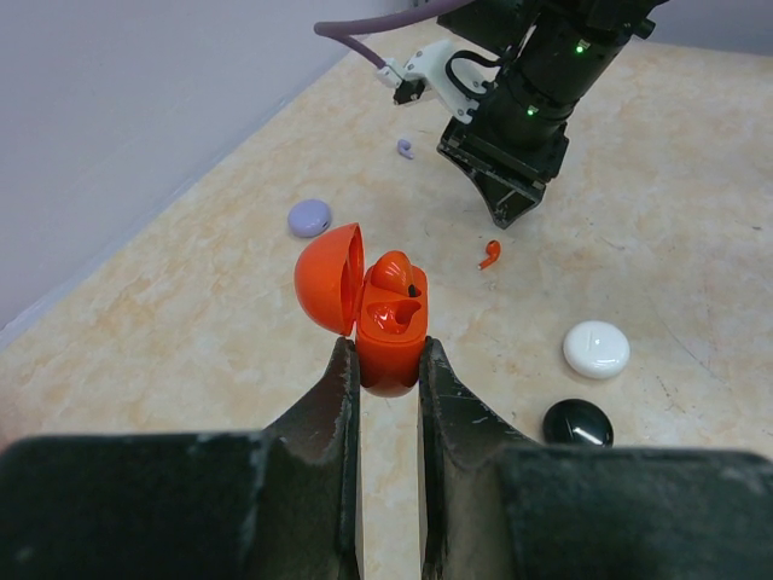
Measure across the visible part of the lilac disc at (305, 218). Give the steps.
Physical size ≈ 4.9 cm
Edges: (288, 218), (331, 218)
Size in pixels = 331 - 288 = 43 px
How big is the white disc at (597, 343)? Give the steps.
Physical size ≈ 4.7 cm
Edges: (589, 377), (603, 322)
Size in pixels = √((603 - 589)² + (377 - 322)²) = 57 px
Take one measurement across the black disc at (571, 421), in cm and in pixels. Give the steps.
Physical size ≈ 4.7 cm
Edges: (544, 419), (611, 424)
Size in pixels = √((611 - 544)² + (424 - 419)²) = 67 px
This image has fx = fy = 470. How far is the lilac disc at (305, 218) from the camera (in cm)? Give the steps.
Depth = focal length · physical size / size in pixels = 470 · 4.9 / 43 = 53.6 cm
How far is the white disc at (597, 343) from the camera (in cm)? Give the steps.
Depth = focal length · physical size / size in pixels = 470 · 4.7 / 57 = 38.8 cm
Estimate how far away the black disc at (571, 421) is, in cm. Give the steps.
Depth = focal length · physical size / size in pixels = 470 · 4.7 / 67 = 33.0 cm
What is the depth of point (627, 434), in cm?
34.6
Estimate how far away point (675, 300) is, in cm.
40.1
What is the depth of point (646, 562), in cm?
2.9
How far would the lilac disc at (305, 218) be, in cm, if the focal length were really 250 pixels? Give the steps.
Depth = focal length · physical size / size in pixels = 250 · 4.9 / 43 = 28.5 cm
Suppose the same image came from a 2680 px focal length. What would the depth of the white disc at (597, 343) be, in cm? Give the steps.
Depth = focal length · physical size / size in pixels = 2680 · 4.7 / 57 = 221.0 cm
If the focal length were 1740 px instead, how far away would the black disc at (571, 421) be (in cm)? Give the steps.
Depth = focal length · physical size / size in pixels = 1740 · 4.7 / 67 = 122.1 cm
